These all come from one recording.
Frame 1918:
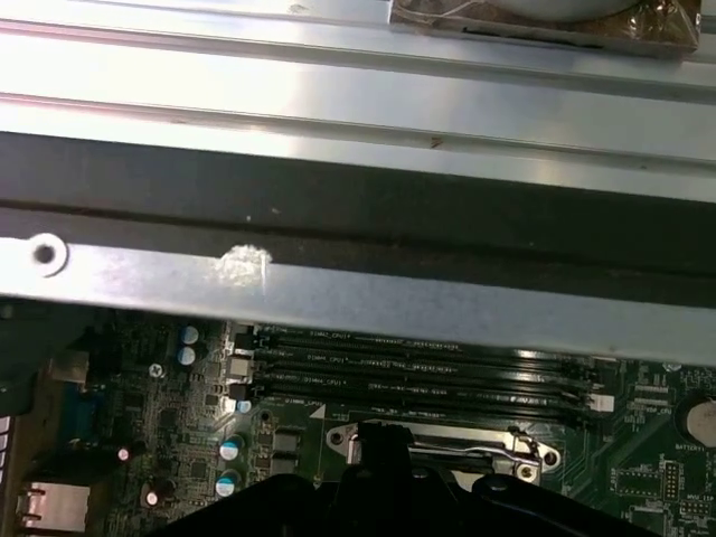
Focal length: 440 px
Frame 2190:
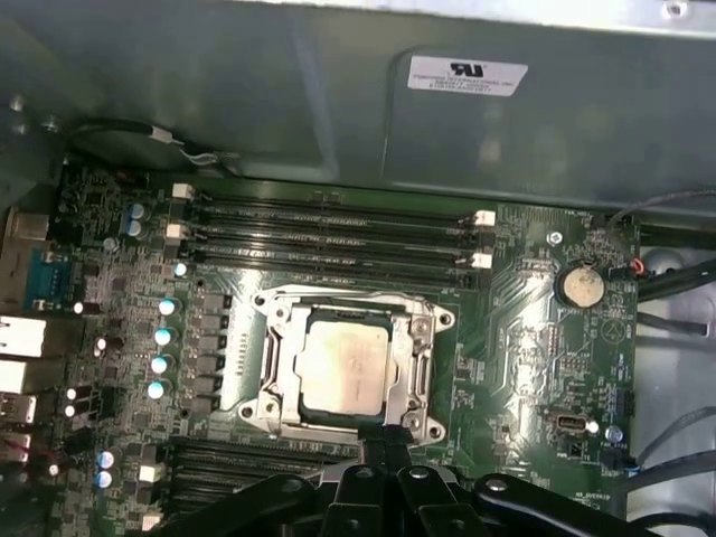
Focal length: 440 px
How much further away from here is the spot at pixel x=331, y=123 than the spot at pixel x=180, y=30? 4.7 centimeters.
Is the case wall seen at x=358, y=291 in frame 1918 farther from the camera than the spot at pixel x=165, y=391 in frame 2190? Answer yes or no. No.
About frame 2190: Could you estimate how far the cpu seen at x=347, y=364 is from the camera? 21.5 centimeters.
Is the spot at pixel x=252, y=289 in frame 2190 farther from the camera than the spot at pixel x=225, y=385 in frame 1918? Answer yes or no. Yes.
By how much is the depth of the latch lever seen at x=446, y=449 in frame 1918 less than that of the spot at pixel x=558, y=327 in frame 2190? 3.2 centimeters.
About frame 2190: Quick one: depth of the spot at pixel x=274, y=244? 22.8 centimeters.
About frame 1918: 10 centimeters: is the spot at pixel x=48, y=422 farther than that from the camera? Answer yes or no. Yes.
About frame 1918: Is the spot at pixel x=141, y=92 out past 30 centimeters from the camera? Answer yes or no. No.
